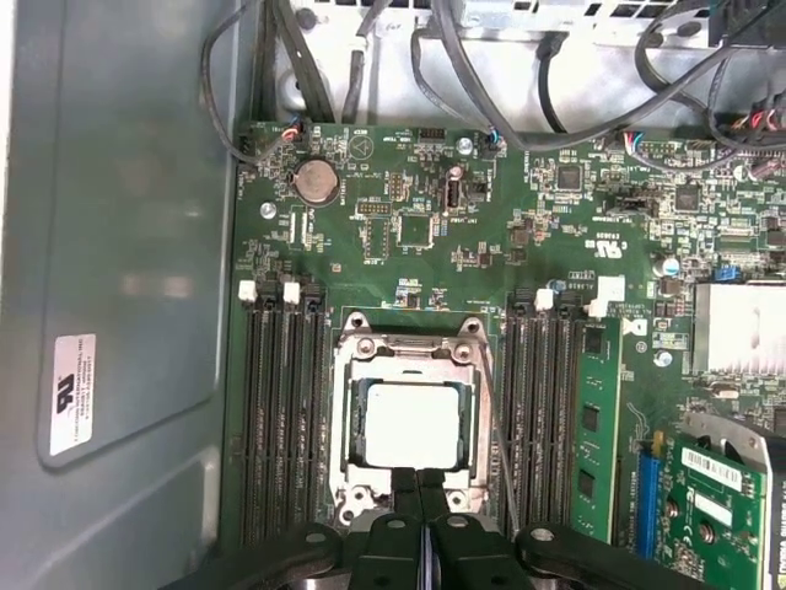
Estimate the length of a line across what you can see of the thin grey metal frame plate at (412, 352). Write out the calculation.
Physical size ≈ 7.9 cm
Edges: (332, 417), (496, 422)
Apparent size = √((496 - 332)² + (422 - 417)²) = 164 px
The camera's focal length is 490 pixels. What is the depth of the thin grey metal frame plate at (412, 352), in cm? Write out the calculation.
Distance = focal length · physical size / apparent size = 490 · 7.9 / 164 = 23.6 cm
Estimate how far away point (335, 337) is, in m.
0.236
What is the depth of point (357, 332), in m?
0.234
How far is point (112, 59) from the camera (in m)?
0.139
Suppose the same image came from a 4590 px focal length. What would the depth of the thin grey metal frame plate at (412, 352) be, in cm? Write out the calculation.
Distance = focal length · physical size / apparent size = 4590 · 7.9 / 164 = 221.1 cm
